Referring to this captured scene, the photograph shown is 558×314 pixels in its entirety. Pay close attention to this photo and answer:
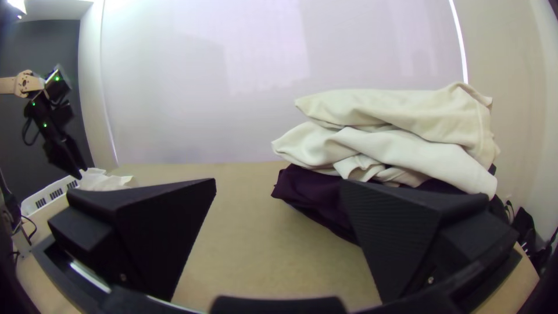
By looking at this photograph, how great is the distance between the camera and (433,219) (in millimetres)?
38

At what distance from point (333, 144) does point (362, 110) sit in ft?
0.182

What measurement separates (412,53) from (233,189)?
690 mm

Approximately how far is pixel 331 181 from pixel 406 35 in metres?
0.607

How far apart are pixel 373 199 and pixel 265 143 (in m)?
0.650

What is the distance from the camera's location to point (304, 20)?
0.585 m

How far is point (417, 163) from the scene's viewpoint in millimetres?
148

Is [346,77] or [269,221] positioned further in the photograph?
[346,77]

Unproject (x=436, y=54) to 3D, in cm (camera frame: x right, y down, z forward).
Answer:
(55.7, -27.7, 50.2)

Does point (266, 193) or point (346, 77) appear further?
point (346, 77)

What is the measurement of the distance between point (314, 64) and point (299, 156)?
427mm

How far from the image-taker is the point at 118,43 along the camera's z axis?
780 millimetres

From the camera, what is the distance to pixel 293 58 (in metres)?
0.625

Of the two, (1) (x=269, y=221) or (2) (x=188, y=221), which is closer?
(2) (x=188, y=221)

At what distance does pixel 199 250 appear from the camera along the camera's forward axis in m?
0.244

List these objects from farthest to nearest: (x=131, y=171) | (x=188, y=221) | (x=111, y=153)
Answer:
(x=111, y=153)
(x=131, y=171)
(x=188, y=221)

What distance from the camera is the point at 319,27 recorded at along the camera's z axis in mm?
582

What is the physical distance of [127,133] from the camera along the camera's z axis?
0.888 metres

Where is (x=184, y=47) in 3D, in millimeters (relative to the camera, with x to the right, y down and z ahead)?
(-388, -348, 696)

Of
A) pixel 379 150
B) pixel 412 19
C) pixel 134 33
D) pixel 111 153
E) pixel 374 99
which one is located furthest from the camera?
pixel 111 153

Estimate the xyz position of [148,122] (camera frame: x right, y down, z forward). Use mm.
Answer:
(-640, -53, 825)

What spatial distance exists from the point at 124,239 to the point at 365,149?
0.213m

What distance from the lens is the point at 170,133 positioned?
804mm
